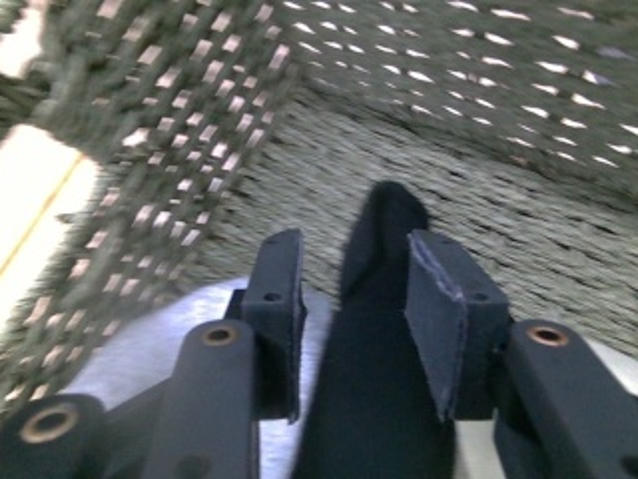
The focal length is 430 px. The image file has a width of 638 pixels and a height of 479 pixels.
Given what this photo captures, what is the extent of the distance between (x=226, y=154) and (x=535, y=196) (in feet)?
0.390

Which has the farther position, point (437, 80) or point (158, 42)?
point (437, 80)

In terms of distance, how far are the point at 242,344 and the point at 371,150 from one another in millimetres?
129

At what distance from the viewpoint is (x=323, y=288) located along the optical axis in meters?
0.169

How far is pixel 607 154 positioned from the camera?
0.141 metres

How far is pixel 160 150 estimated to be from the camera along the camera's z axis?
142mm

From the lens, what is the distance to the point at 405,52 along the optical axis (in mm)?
150

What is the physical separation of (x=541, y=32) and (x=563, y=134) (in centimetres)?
4.3

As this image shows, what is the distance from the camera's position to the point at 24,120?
103 millimetres

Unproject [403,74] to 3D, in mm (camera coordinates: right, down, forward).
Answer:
(32, -61, 161)

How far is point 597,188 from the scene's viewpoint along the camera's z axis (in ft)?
0.501

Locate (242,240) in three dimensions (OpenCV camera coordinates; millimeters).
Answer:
(-33, 0, 185)

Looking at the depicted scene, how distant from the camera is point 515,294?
0.150m

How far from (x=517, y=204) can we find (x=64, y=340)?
0.165 m

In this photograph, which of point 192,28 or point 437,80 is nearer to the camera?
point 192,28

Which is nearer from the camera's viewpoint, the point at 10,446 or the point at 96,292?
the point at 10,446

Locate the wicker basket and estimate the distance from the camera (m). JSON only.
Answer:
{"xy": [535, 180], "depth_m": 0.159}

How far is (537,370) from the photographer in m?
0.062
